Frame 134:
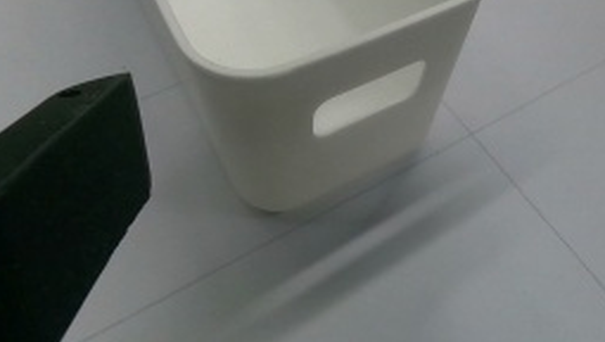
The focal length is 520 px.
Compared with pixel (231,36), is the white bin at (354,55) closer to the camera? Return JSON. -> {"result": true}
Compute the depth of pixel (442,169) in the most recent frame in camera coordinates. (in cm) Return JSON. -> {"result_cm": 22.0}
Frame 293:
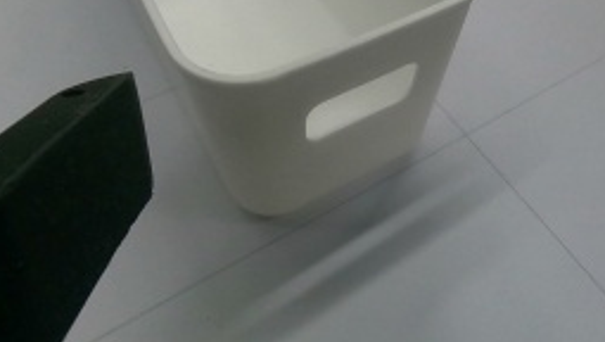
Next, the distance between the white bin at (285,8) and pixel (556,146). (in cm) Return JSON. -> {"result_cm": 15.4}
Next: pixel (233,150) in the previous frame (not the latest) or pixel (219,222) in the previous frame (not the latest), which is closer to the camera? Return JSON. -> {"result": "pixel (233,150) in the previous frame (not the latest)"}
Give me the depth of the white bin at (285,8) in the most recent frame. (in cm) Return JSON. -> {"result_cm": 27.3}
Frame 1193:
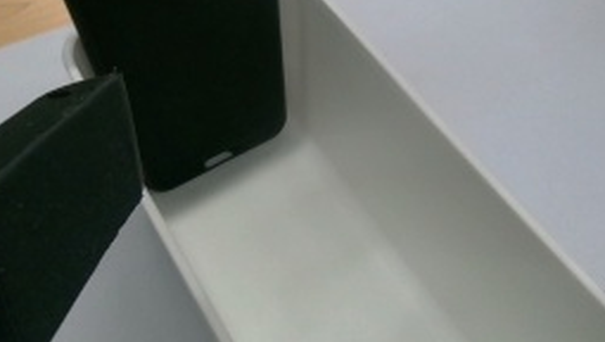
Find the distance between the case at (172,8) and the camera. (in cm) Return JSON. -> {"result_cm": 19.2}
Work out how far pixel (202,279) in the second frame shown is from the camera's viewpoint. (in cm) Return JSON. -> {"result_cm": 20.2}
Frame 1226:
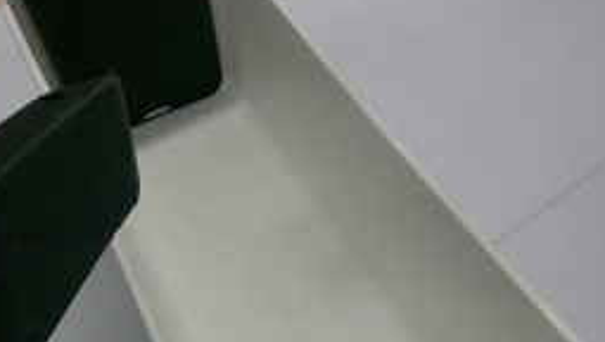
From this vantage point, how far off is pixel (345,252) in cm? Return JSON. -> {"result_cm": 25.0}
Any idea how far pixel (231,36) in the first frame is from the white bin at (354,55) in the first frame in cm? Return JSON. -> {"result_cm": 14.3}
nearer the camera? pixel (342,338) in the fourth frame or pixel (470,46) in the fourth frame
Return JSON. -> {"result": "pixel (342,338) in the fourth frame"}
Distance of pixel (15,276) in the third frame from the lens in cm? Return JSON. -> {"result_cm": 6.5}
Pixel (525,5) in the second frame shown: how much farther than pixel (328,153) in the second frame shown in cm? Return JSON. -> {"result_cm": 8.9}
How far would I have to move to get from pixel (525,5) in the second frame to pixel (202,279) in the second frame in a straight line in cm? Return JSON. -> {"result_cm": 21.9}
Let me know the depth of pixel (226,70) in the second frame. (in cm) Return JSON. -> {"result_cm": 25.3}
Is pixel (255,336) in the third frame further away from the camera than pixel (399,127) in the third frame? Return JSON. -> {"result": true}
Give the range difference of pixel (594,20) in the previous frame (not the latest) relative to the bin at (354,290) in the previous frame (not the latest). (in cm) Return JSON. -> {"result_cm": 10.6}
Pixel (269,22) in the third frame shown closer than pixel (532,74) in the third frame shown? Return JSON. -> {"result": true}
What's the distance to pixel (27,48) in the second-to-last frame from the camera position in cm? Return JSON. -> {"result_cm": 31.4}
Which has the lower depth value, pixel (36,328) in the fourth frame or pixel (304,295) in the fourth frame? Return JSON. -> {"result": "pixel (36,328) in the fourth frame"}
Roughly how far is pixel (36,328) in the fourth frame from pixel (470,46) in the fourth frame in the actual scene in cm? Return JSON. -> {"result_cm": 32.7}
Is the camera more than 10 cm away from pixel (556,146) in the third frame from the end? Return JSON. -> {"result": true}
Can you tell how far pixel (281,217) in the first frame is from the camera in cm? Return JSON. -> {"result_cm": 21.3}
